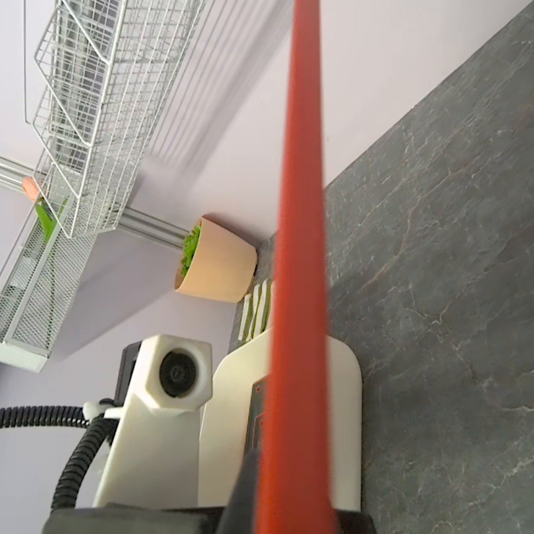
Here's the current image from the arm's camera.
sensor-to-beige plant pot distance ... 76.9 cm
